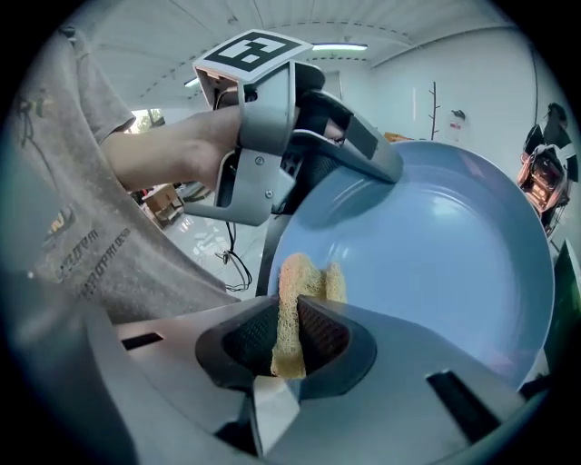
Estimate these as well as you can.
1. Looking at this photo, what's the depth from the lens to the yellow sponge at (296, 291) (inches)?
The yellow sponge at (296, 291) lies at roughly 3 in from the camera.
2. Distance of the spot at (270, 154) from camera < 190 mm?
yes
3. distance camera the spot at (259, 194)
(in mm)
In this image, the depth of the spot at (259, 194) is roughly 100 mm.
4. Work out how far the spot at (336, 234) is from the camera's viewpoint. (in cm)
From the lens, the spot at (336, 234) is about 13 cm away.
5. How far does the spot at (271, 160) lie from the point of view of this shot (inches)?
The estimated depth of the spot at (271, 160) from the camera is 4 in.
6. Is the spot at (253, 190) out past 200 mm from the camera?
no
